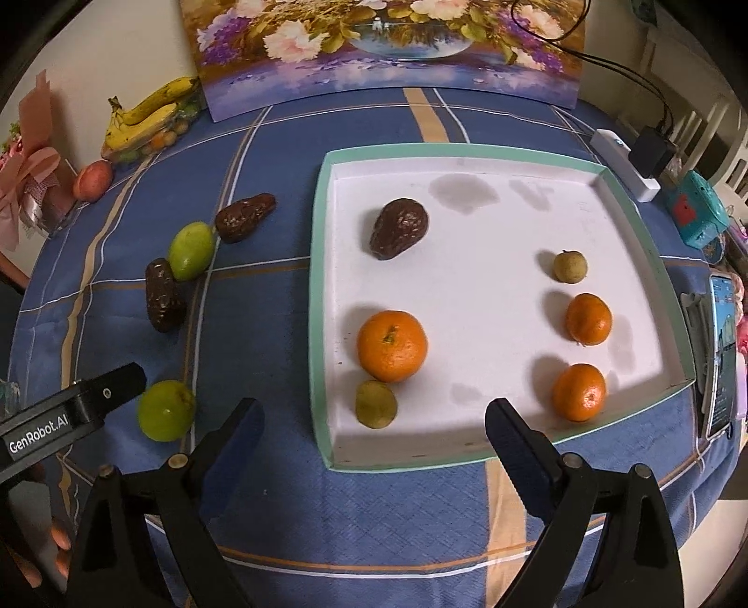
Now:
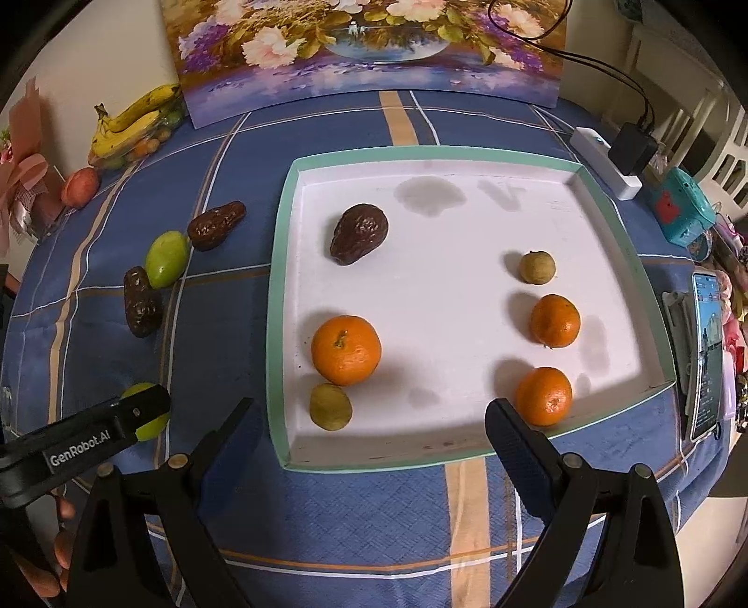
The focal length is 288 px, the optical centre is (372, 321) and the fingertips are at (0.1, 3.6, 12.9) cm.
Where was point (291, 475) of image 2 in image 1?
[330, 476]
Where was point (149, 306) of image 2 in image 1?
[173, 299]
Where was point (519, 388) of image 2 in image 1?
[557, 385]
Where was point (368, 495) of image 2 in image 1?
[410, 493]
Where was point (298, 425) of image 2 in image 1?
[339, 424]
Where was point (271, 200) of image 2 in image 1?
[303, 193]
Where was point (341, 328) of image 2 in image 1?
[391, 323]
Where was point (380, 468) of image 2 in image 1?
[422, 467]
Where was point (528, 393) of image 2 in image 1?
[567, 388]
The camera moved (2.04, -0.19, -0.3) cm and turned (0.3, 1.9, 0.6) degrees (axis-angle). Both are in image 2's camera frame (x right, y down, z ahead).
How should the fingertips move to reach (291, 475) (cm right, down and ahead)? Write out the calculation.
In image 1: (330, 476)
Lens distortion: too large to triangulate
Depth by eye ≈ 15.2 cm
Right of the camera ≈ -5.0 cm
Down from the camera ≈ 9.4 cm
From the fingertips = (right, down, depth) - fingertips = (-5.0, 9.4, 15.2) - (0.1, 3.6, 12.9) = (-5.1, 5.8, 2.3) cm
Between the fingers? no
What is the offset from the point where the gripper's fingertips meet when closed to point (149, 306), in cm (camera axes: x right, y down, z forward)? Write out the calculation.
In image 1: (173, 299)
Lens distortion: too large to triangulate
Depth by eye ≈ 17.2 cm
Right of the camera ≈ -17.2 cm
Down from the camera ≈ -1.2 cm
From the fingertips = (right, down, depth) - fingertips = (-17.2, -1.2, 17.2) - (0.1, 3.6, 12.9) = (-17.3, -4.8, 4.3) cm
Between the fingers? no
